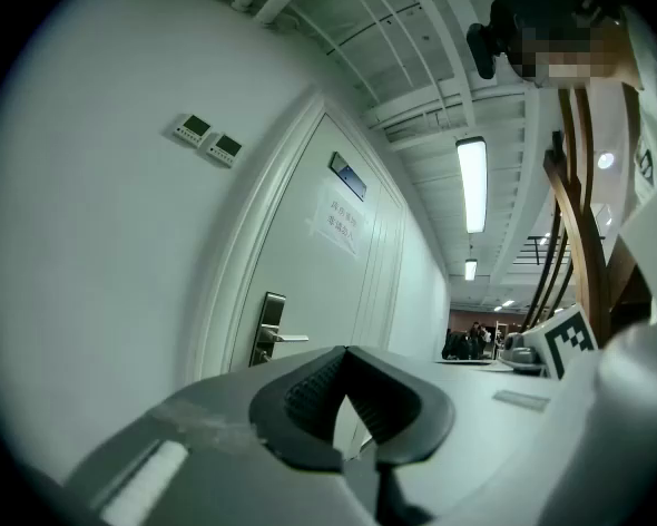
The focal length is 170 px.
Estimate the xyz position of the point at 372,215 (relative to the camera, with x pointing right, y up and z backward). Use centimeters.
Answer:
(25.2, 27.4, -92.5)

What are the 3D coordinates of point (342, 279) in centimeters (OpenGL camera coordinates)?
(6.3, -7.3, -75.4)

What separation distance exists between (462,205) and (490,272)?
6.325 ft

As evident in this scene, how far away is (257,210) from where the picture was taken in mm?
479

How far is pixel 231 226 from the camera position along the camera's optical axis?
42.1 centimetres

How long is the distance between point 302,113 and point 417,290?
5.266 feet

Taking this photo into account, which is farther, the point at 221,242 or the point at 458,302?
the point at 458,302

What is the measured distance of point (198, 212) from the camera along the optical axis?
0.369m

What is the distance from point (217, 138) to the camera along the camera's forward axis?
36.9 cm

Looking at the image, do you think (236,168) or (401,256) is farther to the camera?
(401,256)

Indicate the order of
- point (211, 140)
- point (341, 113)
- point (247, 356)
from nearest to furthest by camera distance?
point (211, 140)
point (247, 356)
point (341, 113)

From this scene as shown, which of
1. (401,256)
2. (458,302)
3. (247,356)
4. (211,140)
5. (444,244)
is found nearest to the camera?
(211,140)

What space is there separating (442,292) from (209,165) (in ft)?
10.435

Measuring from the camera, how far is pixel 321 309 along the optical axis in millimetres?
671

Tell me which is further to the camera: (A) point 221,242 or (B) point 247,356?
(B) point 247,356

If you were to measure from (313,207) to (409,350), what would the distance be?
1.545m

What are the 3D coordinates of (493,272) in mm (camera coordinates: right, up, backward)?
(3003, -195, -2280)

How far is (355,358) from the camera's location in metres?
0.083

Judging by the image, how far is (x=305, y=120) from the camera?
568 mm

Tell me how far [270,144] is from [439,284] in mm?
2683

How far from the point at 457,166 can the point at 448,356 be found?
2.745 meters

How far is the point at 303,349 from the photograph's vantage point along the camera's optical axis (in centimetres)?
61.2

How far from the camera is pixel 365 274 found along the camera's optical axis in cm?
88.1
